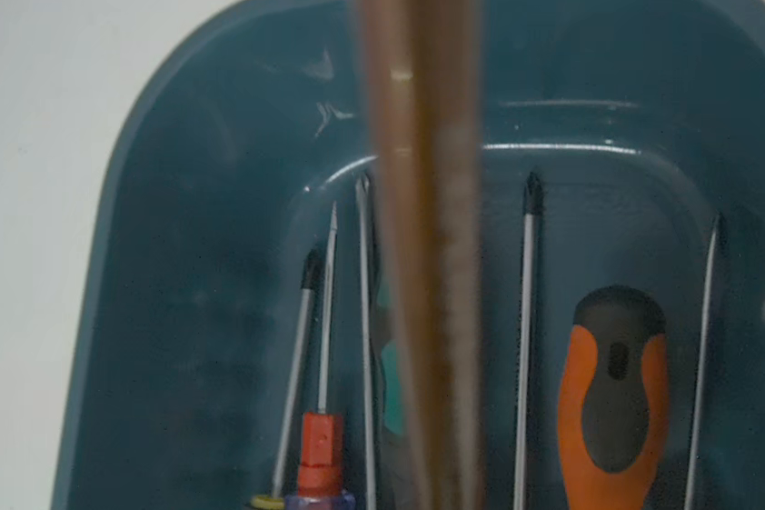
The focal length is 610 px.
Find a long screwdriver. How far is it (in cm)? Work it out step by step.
Location: (614, 366)
Opposite edges: (563, 476), (653, 476)
Apparent size = 653 - 563 = 90 px
Real size ≈ 2.0 cm
Distance = focal length · real size / apparent size = 610 · 2.0 / 90 = 13.6 cm
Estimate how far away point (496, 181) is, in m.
0.186
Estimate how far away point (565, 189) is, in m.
0.179
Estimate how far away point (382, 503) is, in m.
0.180
